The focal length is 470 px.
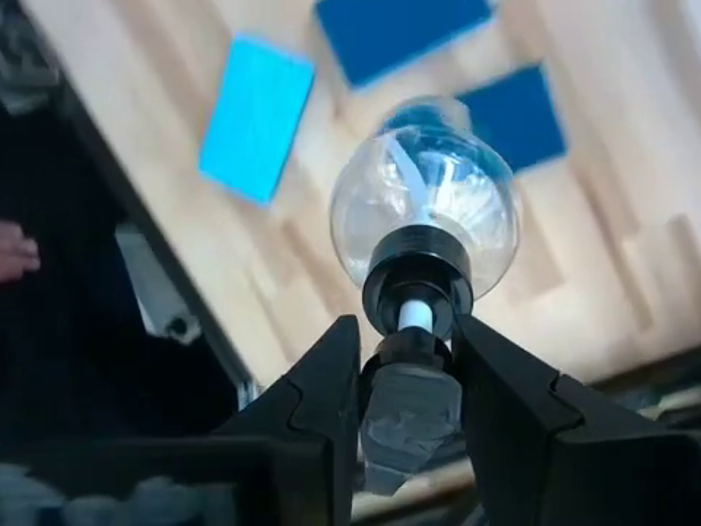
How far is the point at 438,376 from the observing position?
0.093 metres

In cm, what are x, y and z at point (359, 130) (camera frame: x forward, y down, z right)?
(35.1, -9.8, 0.7)

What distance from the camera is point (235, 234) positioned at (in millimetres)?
398

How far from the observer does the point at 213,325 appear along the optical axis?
1.402 feet

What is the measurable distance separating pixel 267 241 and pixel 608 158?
0.856 feet

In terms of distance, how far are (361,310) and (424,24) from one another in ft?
0.710

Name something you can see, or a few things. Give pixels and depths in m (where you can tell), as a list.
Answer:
- black collar [418, 292]: 0.125 m
- clear bottle [424, 205]

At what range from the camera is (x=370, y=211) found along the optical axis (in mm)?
157

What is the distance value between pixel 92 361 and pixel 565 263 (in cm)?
73.9

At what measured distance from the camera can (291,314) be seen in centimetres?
40.6

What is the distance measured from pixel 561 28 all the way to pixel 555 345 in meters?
0.225

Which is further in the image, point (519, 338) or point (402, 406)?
point (519, 338)

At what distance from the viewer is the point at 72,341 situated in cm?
76.9

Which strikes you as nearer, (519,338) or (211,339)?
(519,338)

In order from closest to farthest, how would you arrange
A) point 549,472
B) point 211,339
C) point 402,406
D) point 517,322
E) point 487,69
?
point 549,472
point 402,406
point 487,69
point 517,322
point 211,339

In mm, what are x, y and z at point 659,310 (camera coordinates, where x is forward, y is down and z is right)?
(335, 35, 226)

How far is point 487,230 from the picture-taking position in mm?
155

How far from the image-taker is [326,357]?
8.2 centimetres
